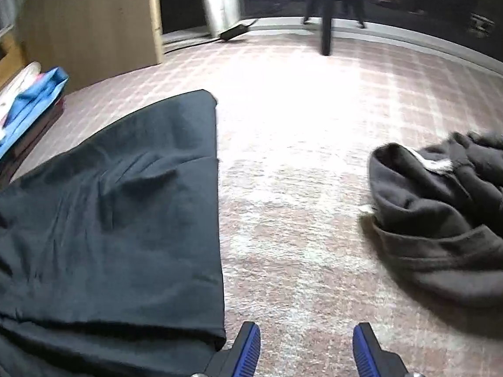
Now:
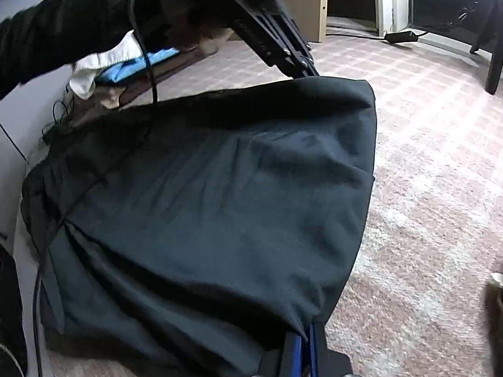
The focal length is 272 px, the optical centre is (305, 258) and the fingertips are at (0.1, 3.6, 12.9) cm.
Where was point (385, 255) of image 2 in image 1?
[262, 230]
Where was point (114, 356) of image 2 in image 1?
out of view
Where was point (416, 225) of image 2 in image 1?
[280, 196]
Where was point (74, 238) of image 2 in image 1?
[5, 329]
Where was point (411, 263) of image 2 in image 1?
[286, 228]
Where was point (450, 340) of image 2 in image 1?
[344, 274]
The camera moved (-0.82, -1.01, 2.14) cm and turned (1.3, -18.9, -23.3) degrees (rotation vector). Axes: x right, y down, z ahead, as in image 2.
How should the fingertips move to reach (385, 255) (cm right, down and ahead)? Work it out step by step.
Same point in image 1: (262, 230)
Lens distortion: too large to triangulate
Depth by eye: about 14.3 cm
Right of the camera = (x - centre x) * depth / focal length = (385 - 305) * 14.3 / 272 = 4.2 cm
Down from the camera = (y - centre y) * depth / focal length = (255 - 258) * 14.3 / 272 = -0.2 cm
Offset = (right, down, depth) - fingertips = (4.2, -0.2, 14.3) - (0.1, 3.6, 12.9) = (4.1, -3.8, 1.4) cm
Would closing now pinch that exact spot? no
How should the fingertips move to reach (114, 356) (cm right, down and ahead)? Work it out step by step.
Same point in image 1: out of view, so can't triangulate
Depth by eye: about 12.4 cm
Right of the camera: about -11.4 cm
Down from the camera: about 5.8 cm
Offset = (right, down, depth) - fingertips = (-11.4, 5.8, 12.4) - (0.1, 3.6, 12.9) = (-11.5, 2.2, -0.5) cm
Would closing now pinch that exact spot? no
